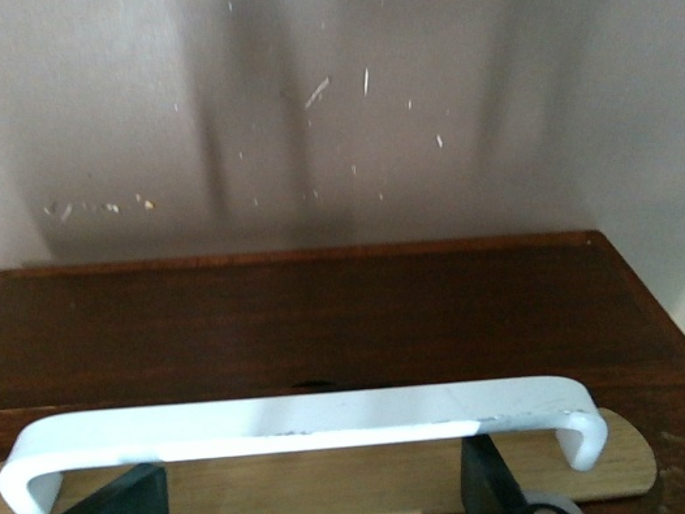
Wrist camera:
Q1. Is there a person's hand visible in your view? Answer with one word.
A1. No

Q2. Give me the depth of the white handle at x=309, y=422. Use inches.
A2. roughly 5.4 inches

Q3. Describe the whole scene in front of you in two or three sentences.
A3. A dark reddish-brown wooden surface sits against a greyish wall marked with scratches and chips. In the foreground, a white handle-like bar with curved ends lies above a light wooden piece with a rounded end. Two dark gripper fingers reach in from the bottom edge of the view.

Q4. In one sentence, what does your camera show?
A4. A white, bar-shaped handle with bent ends sits over a light wooden board, with a dark brown wooden surface and a scuffed grey wall behind it.

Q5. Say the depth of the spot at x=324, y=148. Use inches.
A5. roughly 9.7 inches

